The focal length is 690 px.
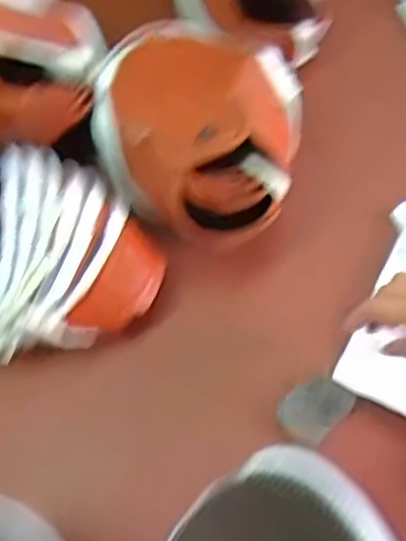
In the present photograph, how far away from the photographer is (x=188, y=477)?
0.746m

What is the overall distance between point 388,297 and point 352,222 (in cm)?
19.8

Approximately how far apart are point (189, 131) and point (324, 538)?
1.221ft

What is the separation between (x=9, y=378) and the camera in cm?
73.0

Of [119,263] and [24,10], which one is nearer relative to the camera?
[119,263]

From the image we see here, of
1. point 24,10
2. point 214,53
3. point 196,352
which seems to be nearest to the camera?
point 214,53

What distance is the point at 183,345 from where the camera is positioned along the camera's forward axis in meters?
0.727

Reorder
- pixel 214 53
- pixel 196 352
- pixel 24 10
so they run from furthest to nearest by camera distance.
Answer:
pixel 24 10 → pixel 196 352 → pixel 214 53

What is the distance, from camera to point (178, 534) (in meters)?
0.509

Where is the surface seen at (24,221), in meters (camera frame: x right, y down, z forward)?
(-0.168, -0.048, 0.665)

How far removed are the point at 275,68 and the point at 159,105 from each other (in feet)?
0.438

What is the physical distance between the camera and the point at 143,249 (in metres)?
0.696

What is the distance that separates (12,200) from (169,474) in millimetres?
322

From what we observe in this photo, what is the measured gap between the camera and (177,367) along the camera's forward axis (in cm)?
73.3

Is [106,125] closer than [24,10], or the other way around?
[106,125]

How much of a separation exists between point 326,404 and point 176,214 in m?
0.228

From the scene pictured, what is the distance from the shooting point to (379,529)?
0.494 m

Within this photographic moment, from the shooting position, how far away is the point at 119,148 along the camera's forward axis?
69.6cm

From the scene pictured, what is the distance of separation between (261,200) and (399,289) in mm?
160

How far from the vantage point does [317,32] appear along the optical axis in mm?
790

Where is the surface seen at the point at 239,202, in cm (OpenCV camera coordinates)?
(3.5, -6.6, 67.0)

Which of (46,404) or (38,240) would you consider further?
(46,404)

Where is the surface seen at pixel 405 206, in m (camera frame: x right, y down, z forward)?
(0.218, -0.069, 0.735)
